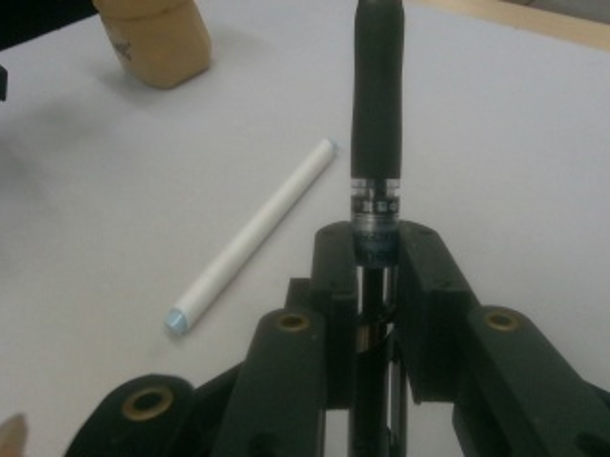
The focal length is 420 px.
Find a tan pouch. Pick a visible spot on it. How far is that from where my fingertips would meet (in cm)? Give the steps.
Where the fingertips would meet: pixel (369, 260), depth ~ 11.2 cm
Tan pouch: pixel (157, 31), depth ~ 30.3 cm
Forward = object depth - fingertip depth = 30.3 - 11.2 = 19.1 cm
Right of the fingertips ~ -14.1 cm
Down from the fingertips ~ -15.5 cm
Straight-line distance = sqrt(forward**2 + right**2 + down**2) = sqrt(19.1**2 + (-14.1)**2 + (-15.5)**2) = 28.4 cm
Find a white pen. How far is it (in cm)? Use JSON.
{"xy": [250, 233], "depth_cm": 21.8}
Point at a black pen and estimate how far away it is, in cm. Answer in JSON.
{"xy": [376, 105], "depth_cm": 8.0}
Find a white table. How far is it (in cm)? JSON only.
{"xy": [584, 191], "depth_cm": 22.6}
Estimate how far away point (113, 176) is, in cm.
26.9
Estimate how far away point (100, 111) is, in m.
0.321
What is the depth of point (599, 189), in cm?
22.6
